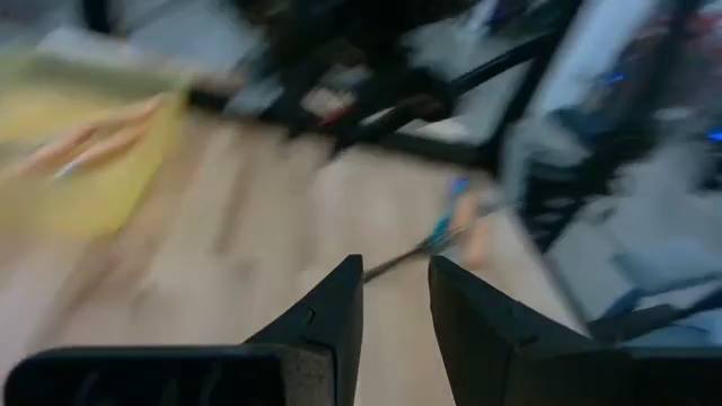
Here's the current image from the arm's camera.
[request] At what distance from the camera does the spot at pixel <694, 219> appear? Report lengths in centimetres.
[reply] Maybe 308 cm.
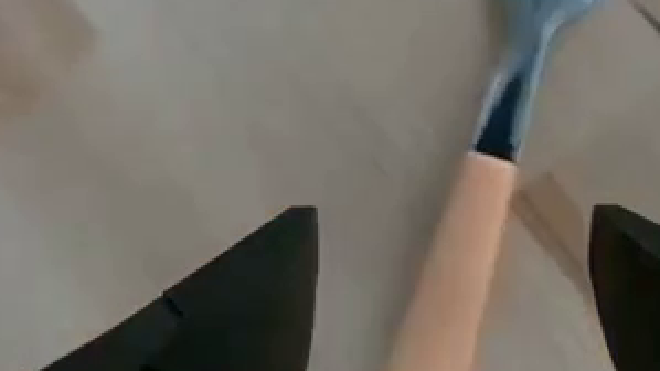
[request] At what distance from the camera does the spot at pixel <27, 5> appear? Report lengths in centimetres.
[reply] Maybe 16 cm.
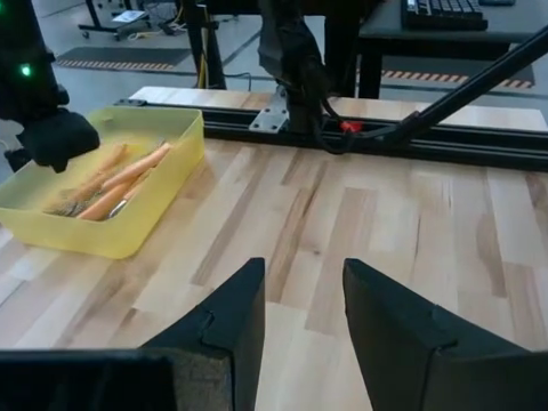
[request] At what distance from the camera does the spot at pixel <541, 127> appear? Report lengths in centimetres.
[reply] Maybe 56 cm.
